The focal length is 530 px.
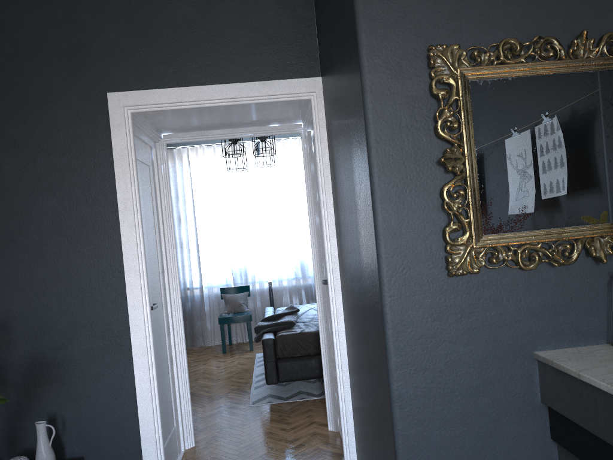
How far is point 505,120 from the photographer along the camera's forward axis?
70.1 inches

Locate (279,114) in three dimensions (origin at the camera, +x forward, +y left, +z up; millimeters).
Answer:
(3446, 173, 807)

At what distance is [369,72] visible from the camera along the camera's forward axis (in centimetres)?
177

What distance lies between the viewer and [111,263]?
2832mm

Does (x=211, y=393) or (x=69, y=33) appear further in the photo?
(x=211, y=393)

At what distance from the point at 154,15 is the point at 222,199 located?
15.0 feet

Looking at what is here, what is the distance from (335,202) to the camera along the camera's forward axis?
2.77 metres

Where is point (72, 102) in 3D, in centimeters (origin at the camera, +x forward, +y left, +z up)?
(281, 124, 72)

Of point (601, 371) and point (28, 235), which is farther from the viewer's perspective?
point (28, 235)

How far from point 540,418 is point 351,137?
122 centimetres

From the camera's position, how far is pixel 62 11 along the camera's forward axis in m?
2.81

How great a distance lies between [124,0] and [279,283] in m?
4.98

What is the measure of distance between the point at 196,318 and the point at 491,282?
6.03 meters

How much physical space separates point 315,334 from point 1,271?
8.80 feet

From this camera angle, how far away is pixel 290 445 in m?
3.66

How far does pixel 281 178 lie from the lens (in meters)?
7.43

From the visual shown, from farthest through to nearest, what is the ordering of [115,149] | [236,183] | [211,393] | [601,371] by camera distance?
[236,183] → [211,393] → [115,149] → [601,371]

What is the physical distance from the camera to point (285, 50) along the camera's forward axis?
9.47 ft

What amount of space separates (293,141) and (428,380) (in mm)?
5977

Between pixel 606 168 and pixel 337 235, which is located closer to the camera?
pixel 606 168

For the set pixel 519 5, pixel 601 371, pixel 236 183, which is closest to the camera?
pixel 601 371

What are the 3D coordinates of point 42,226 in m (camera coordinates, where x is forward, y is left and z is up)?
(2.81, 1.40, 0.06)

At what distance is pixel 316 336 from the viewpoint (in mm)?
4755
